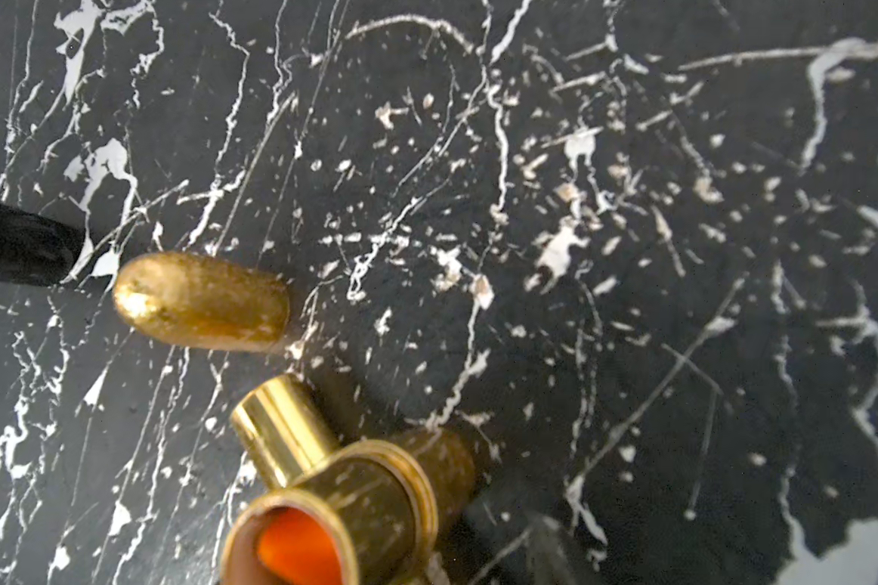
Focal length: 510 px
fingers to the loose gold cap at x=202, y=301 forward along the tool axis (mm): 21
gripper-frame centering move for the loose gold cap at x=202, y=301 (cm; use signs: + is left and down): [4.0, -3.8]
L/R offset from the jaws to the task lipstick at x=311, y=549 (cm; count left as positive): 1.2
